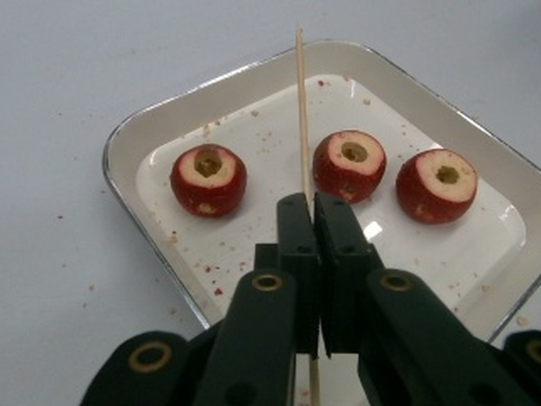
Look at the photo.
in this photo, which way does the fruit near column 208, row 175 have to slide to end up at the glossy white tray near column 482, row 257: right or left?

right

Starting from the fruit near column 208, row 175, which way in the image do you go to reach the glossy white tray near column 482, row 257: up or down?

down

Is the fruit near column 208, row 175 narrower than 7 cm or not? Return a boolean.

true

